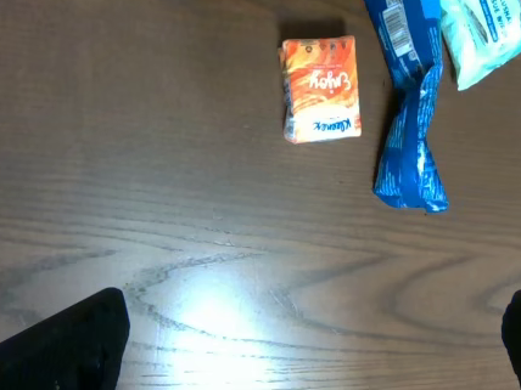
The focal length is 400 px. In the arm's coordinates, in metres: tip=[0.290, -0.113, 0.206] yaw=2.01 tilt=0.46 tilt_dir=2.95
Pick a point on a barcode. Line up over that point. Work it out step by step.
Barcode: at (396, 20)
Going straight down, the gripper lands at: (232, 190)
Offset right in the picture ≈ 0.116 m
Offset up in the picture ≈ 0.128 m
Picture right, in the arm's axes = (cos(yaw), sin(yaw)) = (cos(2.01), sin(2.01)) = (-0.425, 0.905)
Picture up, in the arm's axes = (-sin(yaw), cos(yaw)) = (-0.905, -0.425)
Move = offset right × picture right + offset up × picture up = 0.116 × (-0.425, 0.905) + 0.128 × (-0.905, -0.425) = (-0.165, 0.051) m
New position = tip + move = (0.290, -0.113) + (-0.165, 0.051) = (0.125, -0.062) m
Length of the move = √((-0.165)² + 0.051²) = 0.173 m
Already lined up (within 0.02 m)? 0.173 ≥ 0.02, so no
